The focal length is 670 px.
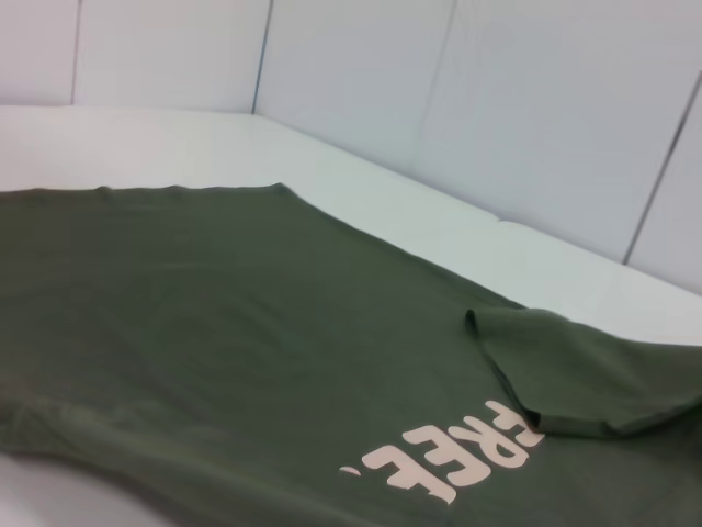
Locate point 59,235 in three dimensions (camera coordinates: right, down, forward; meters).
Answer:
(-0.246, -0.028, 0.584)

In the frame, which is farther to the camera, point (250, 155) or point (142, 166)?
point (250, 155)

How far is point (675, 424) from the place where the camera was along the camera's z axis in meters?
0.50

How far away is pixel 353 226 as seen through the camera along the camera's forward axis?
0.79m

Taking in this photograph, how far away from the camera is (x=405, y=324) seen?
56.5cm

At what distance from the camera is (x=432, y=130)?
1072mm

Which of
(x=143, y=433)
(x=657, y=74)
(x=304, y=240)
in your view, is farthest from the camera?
(x=657, y=74)

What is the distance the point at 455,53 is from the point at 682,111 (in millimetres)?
340

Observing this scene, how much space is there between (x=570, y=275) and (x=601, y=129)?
22.6 cm

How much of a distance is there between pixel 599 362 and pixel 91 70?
2.707 ft

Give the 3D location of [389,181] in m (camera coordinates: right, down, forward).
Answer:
(0.073, -0.136, 1.058)

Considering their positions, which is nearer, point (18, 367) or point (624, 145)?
point (18, 367)

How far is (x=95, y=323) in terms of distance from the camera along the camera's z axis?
1.526 ft

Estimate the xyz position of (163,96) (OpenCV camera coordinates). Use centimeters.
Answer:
(-29.7, -28.4, 111.3)

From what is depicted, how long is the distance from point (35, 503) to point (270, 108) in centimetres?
106.3

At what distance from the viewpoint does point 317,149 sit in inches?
45.06

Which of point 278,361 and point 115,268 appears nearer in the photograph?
point 278,361

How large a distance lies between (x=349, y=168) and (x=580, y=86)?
36.0 cm

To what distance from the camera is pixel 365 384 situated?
461 millimetres

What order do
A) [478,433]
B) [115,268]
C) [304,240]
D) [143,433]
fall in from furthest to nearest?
[304,240] → [115,268] → [478,433] → [143,433]

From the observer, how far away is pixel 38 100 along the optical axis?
0.97m

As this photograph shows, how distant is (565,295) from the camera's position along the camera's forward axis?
0.74 m

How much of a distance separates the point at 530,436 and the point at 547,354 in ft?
0.43
